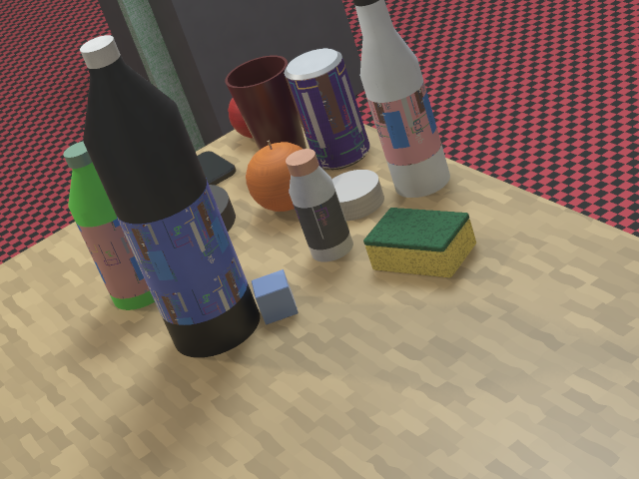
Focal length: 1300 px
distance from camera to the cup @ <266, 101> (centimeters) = 145
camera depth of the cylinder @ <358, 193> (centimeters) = 134
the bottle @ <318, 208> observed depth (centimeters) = 126
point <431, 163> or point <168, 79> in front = point <431, 163>
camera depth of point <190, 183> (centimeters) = 114
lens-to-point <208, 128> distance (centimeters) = 302
